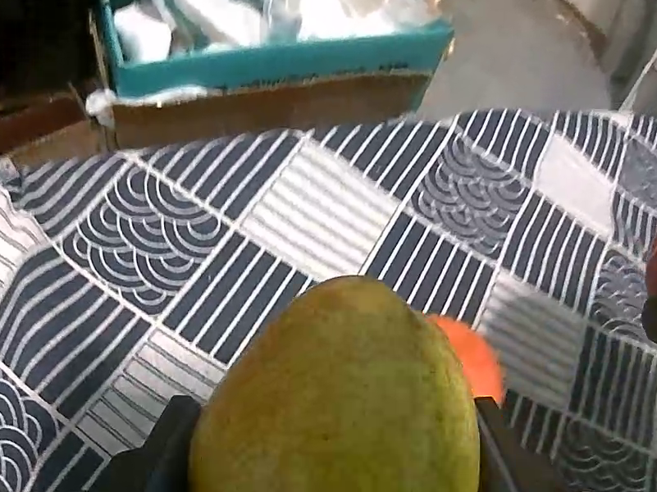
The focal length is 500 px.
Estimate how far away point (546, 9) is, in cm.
144.9
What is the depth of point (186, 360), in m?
0.235
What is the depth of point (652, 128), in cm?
39.7
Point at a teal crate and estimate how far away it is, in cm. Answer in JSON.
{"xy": [412, 50], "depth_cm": 47.9}
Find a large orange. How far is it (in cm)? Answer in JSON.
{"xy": [480, 362], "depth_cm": 21.7}
